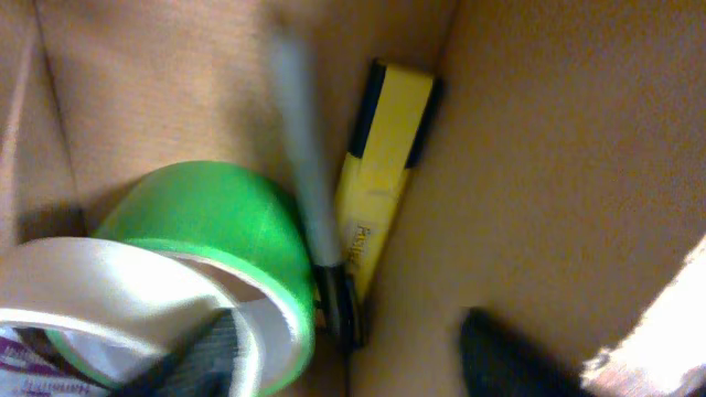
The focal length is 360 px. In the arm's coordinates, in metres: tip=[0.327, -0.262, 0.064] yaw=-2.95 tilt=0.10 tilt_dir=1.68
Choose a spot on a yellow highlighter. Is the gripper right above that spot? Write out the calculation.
Yellow highlighter: at (403, 89)
Spot straight below the gripper: (353, 213)
Error right in the picture ≈ 0.016 m
Error up in the picture ≈ 0.049 m
Picture right, in the arm's axes = (cos(yaw), sin(yaw)) = (cos(-2.95), sin(-2.95)) = (-0.982, -0.190)
Picture up, in the arm's axes = (-sin(yaw), cos(yaw)) = (0.190, -0.982)
Move = error right × picture right + error up × picture up = 0.016 × (-0.982, -0.190) + 0.049 × (0.190, -0.982) = (-0.006, -0.051) m
Goal = tip + move = (0.327, -0.262) + (-0.006, -0.051) = (0.321, -0.313) m
Length of the move = √((-0.006)² + (-0.051)²) = 0.051 m
Lined up (within 0.02 m)? 0.051 ≥ 0.02, so no
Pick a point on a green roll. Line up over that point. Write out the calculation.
Green roll: at (204, 213)
Spot straight below the gripper: (353, 213)
Error right in the picture ≈ -0.046 m
Error up in the picture ≈ 0.017 m
Picture right, in the arm's axes = (cos(yaw), sin(yaw)) = (cos(-2.95), sin(-2.95)) = (-0.982, -0.190)
Picture up, in the arm's axes = (-sin(yaw), cos(yaw)) = (0.190, -0.982)
Move = error right × picture right + error up × picture up = -0.046 × (-0.982, -0.190) + 0.017 × (0.190, -0.982) = (0.048, -0.008) m
Goal = tip + move = (0.327, -0.262) + (0.048, -0.008) = (0.375, -0.270) m
Length of the move = √(0.048² + (-0.008)²) = 0.049 m
Lined up already (within 0.02 m)? 0.049 ≥ 0.02, so no
